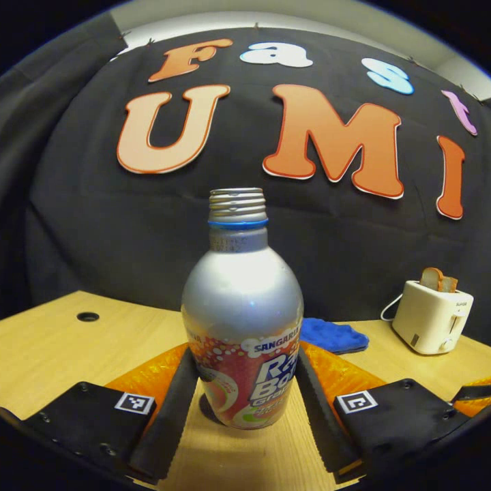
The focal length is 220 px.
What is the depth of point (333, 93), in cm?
40.4
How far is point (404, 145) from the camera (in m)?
0.393
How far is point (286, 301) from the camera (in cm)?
9.1
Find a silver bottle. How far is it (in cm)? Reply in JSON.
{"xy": [241, 307], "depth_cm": 8.4}
